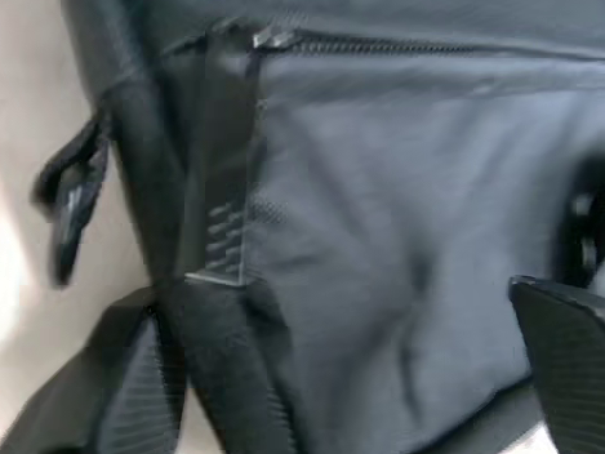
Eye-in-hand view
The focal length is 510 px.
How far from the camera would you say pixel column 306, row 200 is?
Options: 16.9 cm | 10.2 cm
10.2 cm
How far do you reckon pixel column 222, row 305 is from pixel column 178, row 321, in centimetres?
0.7 cm
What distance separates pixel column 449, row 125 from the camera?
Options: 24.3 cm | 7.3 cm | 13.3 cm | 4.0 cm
13.3 cm
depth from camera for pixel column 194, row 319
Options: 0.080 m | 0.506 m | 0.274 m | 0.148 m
0.080 m
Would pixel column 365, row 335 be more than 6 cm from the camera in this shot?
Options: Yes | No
Yes
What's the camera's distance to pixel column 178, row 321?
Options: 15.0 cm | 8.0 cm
8.0 cm
